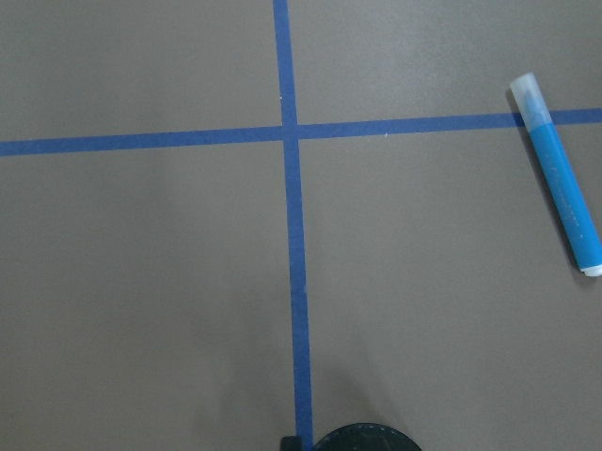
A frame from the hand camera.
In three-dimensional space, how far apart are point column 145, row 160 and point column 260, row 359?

14.8 centimetres

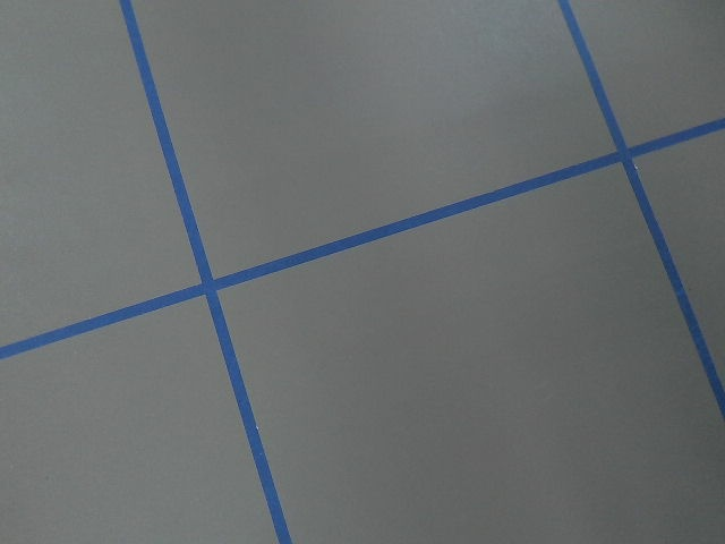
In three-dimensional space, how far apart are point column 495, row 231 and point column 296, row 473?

27.7 centimetres

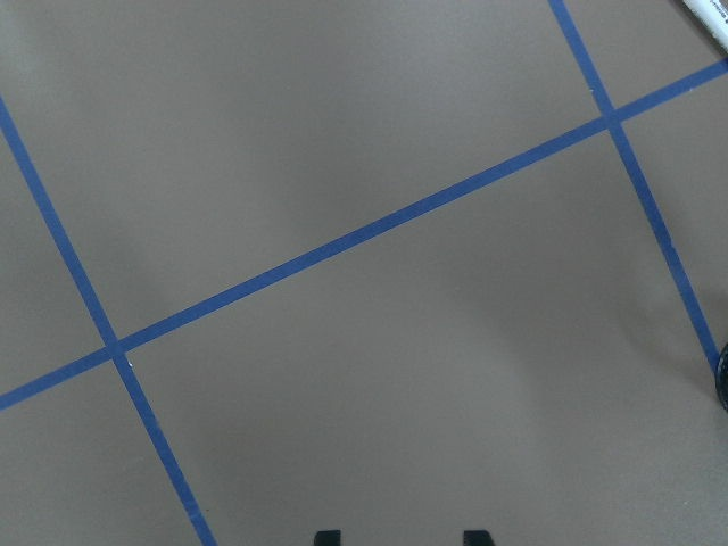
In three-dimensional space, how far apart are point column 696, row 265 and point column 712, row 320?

4.3 centimetres

